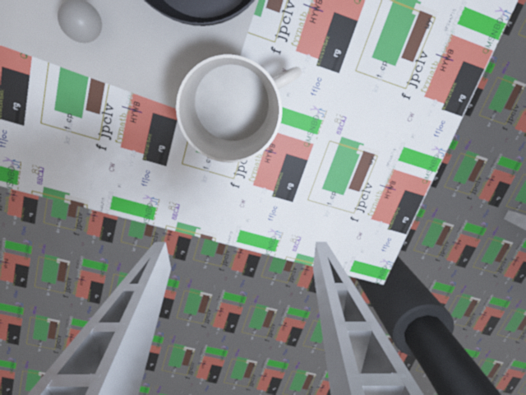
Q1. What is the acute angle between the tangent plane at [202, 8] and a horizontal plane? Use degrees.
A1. 0 degrees

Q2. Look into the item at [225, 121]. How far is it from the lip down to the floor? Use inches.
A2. 4.2 in

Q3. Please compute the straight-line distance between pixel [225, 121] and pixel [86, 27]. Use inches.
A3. 6.4 in

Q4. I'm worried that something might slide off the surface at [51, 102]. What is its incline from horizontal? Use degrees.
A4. 0 degrees

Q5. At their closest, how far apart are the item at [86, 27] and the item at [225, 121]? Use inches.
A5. 4.2 in

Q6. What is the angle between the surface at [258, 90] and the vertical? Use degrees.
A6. 90 degrees

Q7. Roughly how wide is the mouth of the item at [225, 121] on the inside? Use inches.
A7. 3.4 in

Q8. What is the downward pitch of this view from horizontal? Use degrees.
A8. 71 degrees

